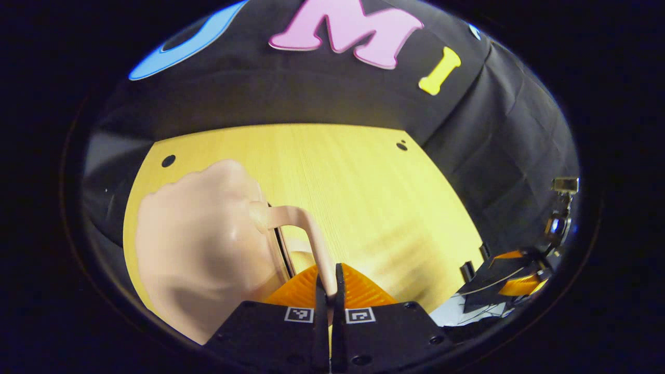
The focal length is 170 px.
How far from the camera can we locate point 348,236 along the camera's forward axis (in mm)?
353

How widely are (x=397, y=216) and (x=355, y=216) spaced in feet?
0.421

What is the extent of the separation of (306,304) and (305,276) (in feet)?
0.120

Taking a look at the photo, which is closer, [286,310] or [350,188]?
[286,310]

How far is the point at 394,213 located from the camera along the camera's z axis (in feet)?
1.428

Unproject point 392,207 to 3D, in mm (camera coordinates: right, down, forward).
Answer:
(156, 54, 447)

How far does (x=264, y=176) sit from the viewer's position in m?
0.367

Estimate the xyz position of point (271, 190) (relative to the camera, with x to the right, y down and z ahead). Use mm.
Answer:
(-143, 1, 354)

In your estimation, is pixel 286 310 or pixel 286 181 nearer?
pixel 286 310

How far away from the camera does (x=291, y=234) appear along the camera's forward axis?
0.315 m

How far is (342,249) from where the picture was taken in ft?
1.085

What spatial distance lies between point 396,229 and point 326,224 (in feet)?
0.617

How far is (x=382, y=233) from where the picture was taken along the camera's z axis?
38.4 centimetres

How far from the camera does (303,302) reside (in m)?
0.076

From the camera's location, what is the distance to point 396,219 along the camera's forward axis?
0.424 meters

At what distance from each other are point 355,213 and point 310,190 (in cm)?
12.3

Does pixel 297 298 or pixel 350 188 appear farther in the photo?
pixel 350 188
